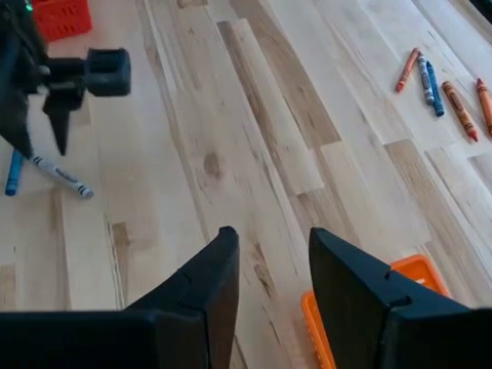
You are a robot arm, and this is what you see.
Which way the blue crayon at [439, 108] moves to reach the basket at [63, 18], left or right in the image: left.
In image terms, the vertical direction the basket at [63, 18] must move to reach the blue crayon at [439, 108] is down.
